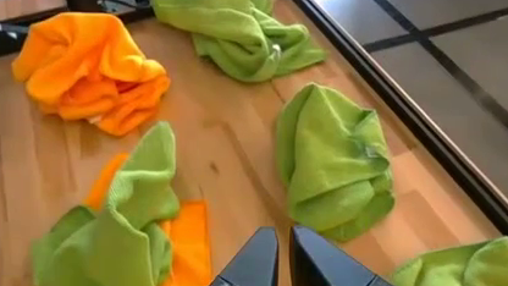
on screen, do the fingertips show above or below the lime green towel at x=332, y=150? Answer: below
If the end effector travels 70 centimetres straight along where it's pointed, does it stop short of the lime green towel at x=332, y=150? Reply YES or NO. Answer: NO
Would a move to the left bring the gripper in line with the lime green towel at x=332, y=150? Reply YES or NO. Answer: NO
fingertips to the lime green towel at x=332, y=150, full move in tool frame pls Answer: right 8.6 centimetres; down 8.1 centimetres; forward 37.0 centimetres
